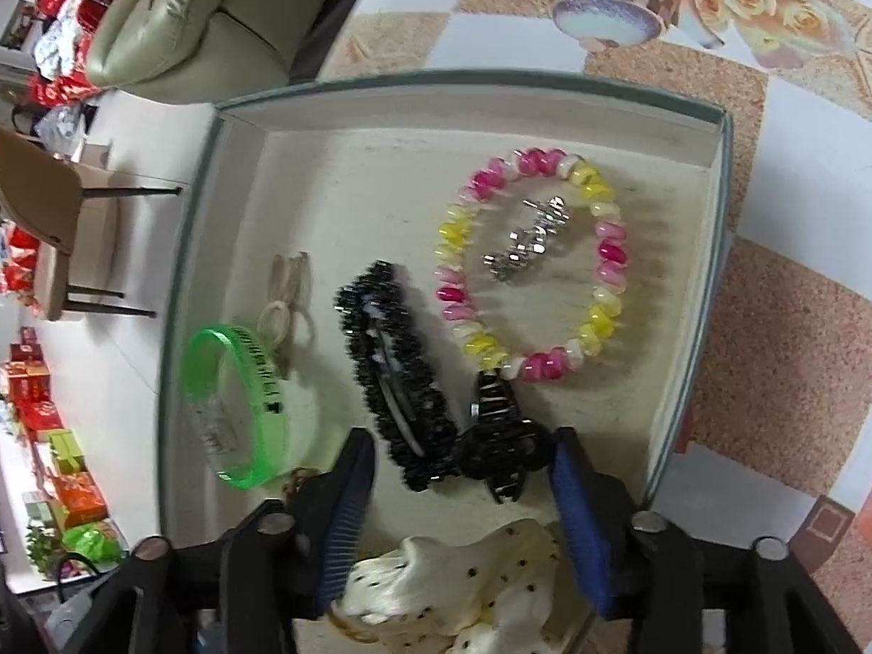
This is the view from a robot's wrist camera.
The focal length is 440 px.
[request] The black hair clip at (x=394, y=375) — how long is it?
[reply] Somewhere around 3in.
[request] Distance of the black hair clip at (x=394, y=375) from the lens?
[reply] 6in or so.
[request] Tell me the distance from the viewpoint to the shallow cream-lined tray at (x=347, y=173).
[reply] Depth: 7in.
